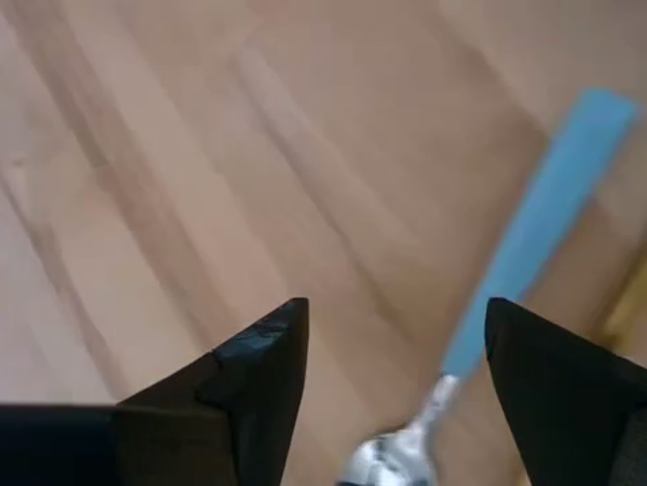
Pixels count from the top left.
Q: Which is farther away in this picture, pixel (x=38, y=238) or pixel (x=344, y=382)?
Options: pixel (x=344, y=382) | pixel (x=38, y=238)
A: pixel (x=38, y=238)
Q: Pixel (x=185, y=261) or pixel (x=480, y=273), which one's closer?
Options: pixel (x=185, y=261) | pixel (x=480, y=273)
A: pixel (x=480, y=273)
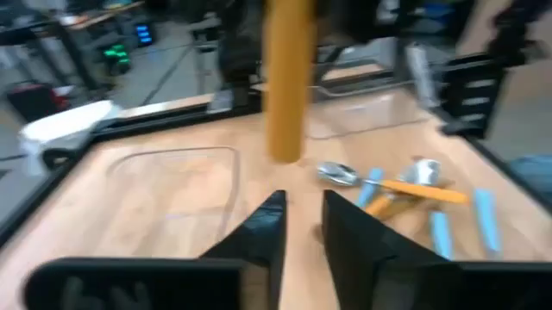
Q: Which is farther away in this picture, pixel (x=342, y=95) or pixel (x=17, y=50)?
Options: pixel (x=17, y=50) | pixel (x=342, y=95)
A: pixel (x=17, y=50)
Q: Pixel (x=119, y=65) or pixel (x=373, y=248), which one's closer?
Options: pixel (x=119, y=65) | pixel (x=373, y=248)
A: pixel (x=373, y=248)
